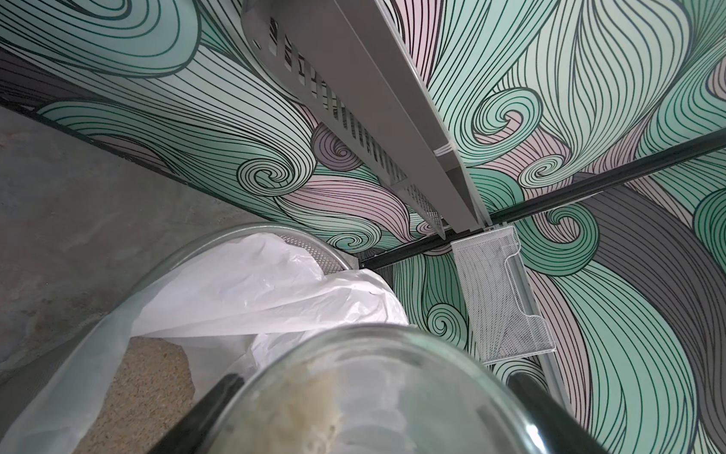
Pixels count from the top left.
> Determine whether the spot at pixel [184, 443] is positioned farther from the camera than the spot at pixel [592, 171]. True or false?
False.
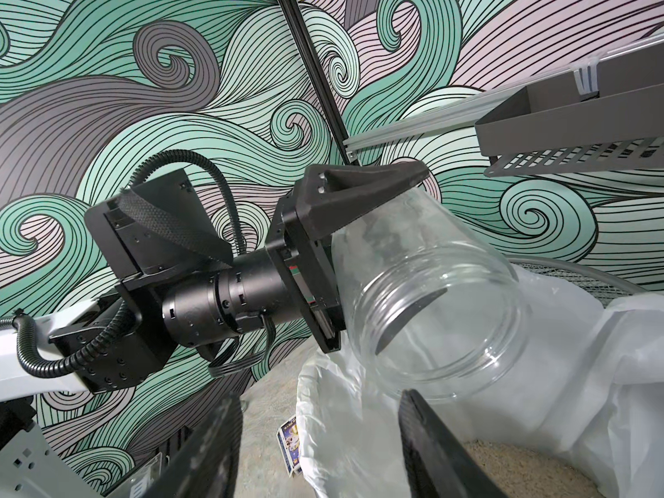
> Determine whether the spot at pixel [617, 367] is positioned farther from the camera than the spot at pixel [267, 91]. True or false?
False.
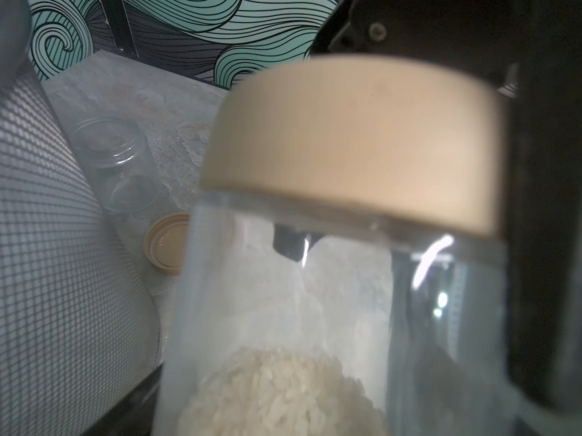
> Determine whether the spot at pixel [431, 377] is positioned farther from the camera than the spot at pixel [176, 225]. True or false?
False.
